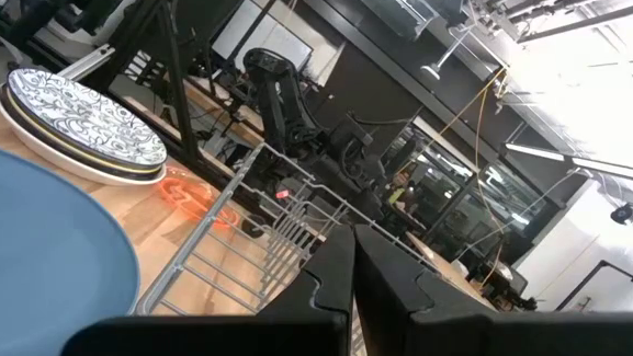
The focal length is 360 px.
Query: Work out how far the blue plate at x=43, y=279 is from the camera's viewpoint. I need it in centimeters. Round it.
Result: 29 centimeters
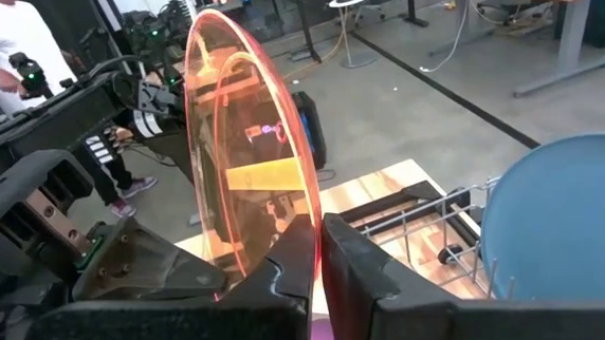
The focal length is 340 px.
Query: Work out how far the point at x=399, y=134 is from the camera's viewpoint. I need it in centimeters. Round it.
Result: 247 centimeters
